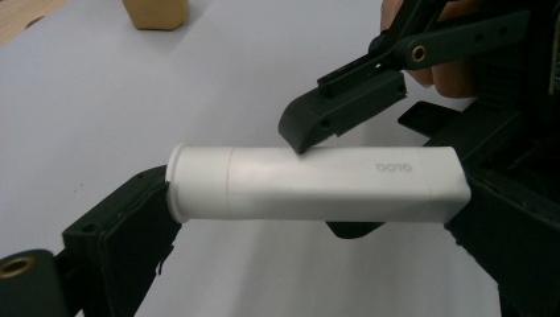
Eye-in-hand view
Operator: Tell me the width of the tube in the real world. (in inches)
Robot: 0.8
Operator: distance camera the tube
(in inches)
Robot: 3.0
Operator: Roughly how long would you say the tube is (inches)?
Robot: 3.2
